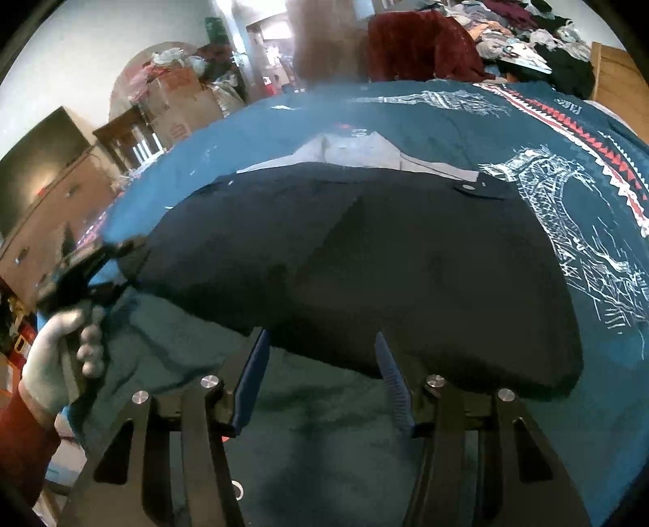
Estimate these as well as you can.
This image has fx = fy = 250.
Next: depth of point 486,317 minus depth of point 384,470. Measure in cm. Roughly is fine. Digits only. 4
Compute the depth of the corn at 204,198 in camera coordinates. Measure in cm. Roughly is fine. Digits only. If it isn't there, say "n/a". n/a
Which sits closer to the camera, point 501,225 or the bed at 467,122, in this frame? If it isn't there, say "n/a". point 501,225
